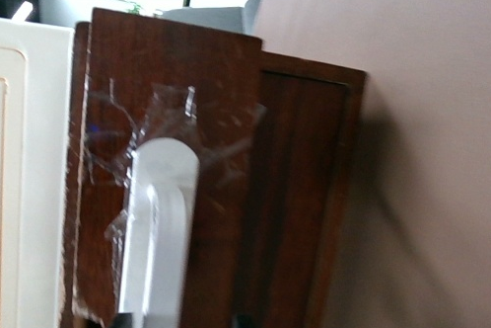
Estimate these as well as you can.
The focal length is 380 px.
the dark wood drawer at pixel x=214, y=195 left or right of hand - Right.
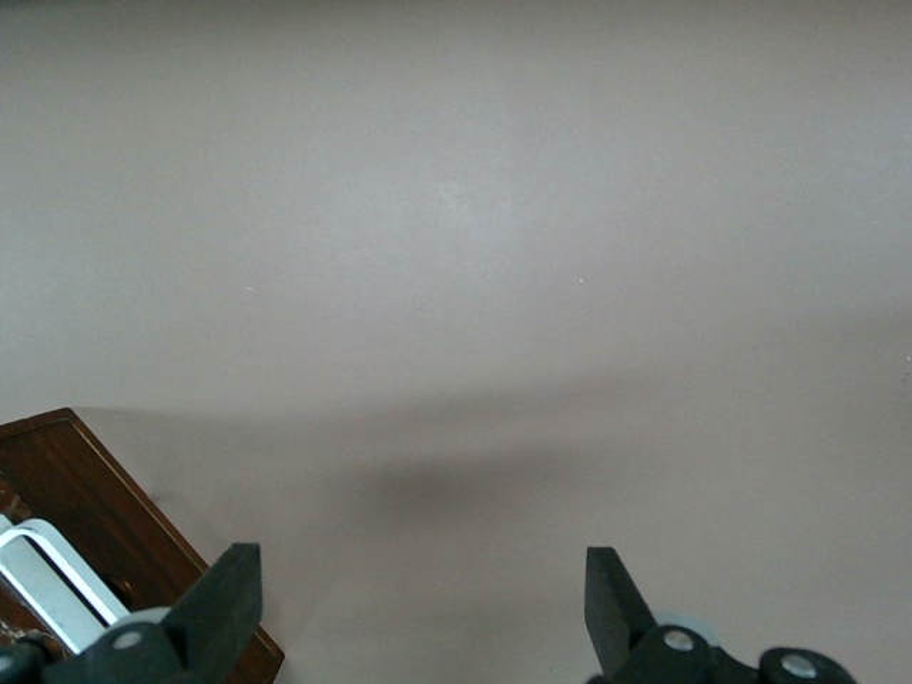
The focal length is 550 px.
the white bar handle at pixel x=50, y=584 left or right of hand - Left.
